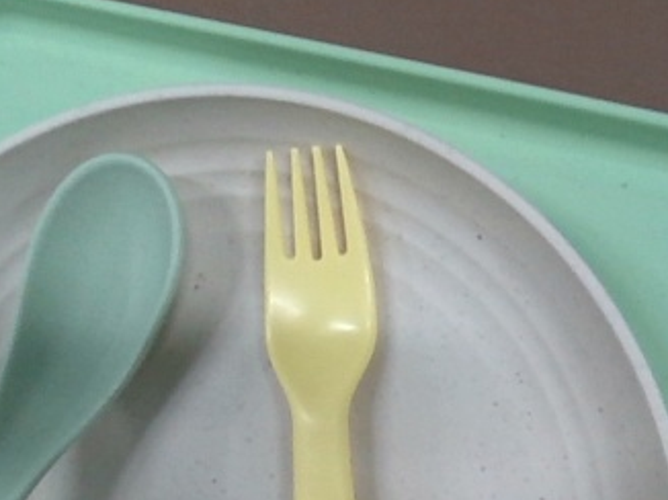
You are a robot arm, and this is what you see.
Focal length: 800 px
From the viewpoint of this photo, point x=107, y=267 is 184 millimetres away.
From point x=539, y=31 to point x=306, y=85 it is 59 millimetres.
Point x=279, y=140 appears at a camera distance of 181 millimetres.
From the viewpoint of this photo, point x=539, y=31 is 195 millimetres away.
